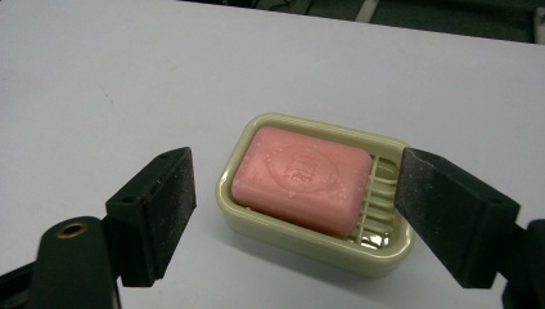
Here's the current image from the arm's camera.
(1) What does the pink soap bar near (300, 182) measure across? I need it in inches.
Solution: 2.1
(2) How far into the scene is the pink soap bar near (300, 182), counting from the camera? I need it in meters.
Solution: 0.164
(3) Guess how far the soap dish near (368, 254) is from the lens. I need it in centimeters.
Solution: 15.1
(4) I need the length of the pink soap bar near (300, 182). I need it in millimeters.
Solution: 75
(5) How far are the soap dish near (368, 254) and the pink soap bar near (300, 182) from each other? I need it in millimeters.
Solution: 54
